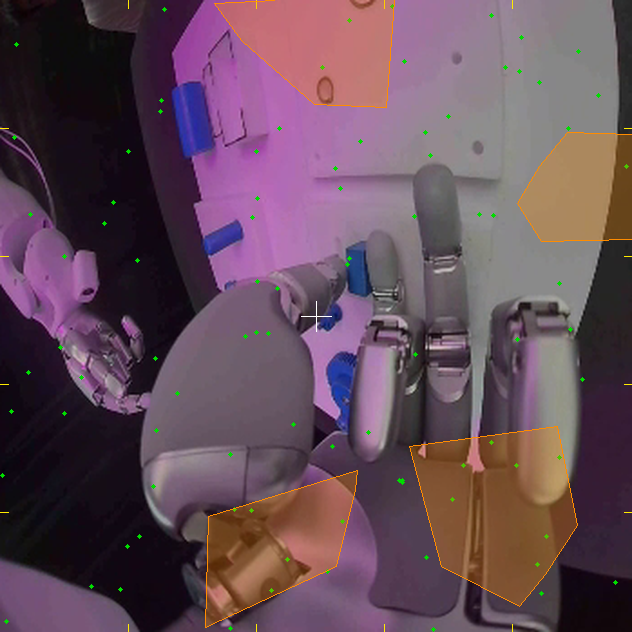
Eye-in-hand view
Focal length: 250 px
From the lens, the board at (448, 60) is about 0.07m away.
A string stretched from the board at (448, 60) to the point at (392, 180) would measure 0.06m.
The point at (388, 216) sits 0.12m from the camera.
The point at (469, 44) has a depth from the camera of 0.06m.
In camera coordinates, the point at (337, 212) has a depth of 0.15m.
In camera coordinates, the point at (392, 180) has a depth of 0.12m.
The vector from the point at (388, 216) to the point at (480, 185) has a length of 0.05m.
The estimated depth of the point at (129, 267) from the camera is 0.80m.
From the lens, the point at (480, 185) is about 0.09m away.
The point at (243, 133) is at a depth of 0.15m.
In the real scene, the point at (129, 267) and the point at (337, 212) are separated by 0.98m, point to point.
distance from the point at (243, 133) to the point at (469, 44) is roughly 0.14m
